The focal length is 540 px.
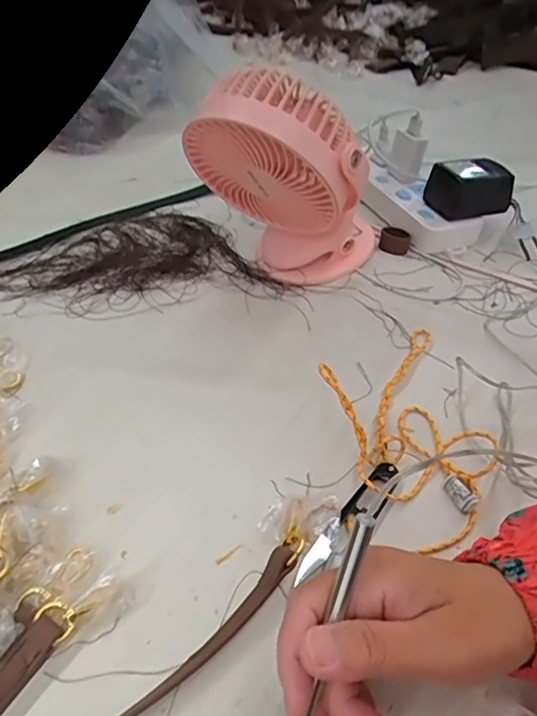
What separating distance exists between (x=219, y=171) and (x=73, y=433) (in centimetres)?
23.7

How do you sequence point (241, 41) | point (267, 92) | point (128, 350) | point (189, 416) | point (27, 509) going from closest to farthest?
point (27, 509), point (267, 92), point (189, 416), point (128, 350), point (241, 41)

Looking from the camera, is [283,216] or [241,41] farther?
[241,41]

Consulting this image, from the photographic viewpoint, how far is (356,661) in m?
0.219

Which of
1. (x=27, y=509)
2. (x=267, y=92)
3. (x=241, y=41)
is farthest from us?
(x=241, y=41)

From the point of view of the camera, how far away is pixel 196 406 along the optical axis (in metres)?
0.427

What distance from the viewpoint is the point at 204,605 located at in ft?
1.045

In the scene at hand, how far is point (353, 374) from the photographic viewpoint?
0.441 meters

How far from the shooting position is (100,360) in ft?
1.495

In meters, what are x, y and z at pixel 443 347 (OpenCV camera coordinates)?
(0.146, -0.009, 0.454)

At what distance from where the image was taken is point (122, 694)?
0.943ft

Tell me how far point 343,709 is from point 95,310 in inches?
14.76

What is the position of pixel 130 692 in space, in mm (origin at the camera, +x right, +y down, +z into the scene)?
(-73, 177, 288)

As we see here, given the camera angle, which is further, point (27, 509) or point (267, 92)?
point (267, 92)

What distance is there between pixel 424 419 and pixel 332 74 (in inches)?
27.44

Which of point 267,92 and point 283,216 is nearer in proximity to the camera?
point 267,92

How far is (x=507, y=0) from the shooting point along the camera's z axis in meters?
0.800

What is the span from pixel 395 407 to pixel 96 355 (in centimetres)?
24.9

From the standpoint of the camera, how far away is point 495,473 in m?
0.354

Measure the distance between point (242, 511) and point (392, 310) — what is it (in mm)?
222

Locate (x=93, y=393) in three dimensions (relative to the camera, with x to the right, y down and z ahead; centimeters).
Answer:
(-13.9, 2.8, 43.2)

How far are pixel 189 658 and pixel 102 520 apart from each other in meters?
0.105

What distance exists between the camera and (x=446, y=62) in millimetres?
861
